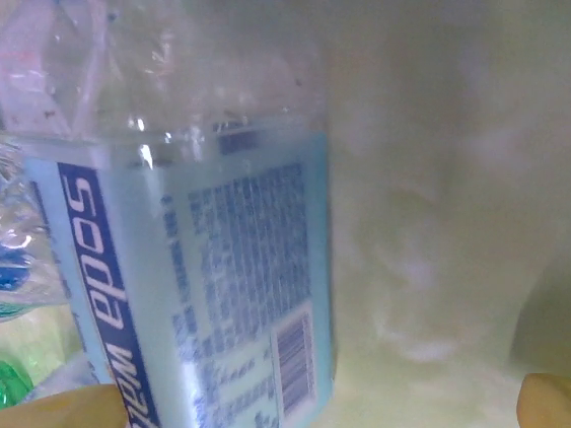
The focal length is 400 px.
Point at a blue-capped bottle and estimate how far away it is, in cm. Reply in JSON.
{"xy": [210, 208], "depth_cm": 7.9}
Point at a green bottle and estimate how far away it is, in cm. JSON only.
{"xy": [9, 384], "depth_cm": 28.9}
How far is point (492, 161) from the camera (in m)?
0.09
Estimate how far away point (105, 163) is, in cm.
6.8
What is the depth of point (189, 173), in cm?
7.4
